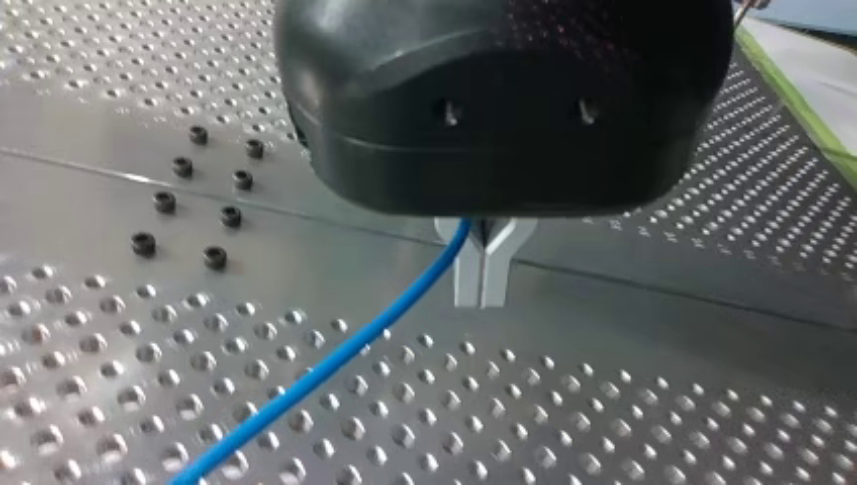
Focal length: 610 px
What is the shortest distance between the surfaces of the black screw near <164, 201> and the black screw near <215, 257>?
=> About 0.03m
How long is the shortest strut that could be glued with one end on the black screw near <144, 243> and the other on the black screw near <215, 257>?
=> About 0.02m
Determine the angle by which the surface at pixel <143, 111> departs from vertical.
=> About 90 degrees
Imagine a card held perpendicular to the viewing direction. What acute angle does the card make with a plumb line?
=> About 39 degrees
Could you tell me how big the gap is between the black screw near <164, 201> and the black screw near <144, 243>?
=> About 0.02m
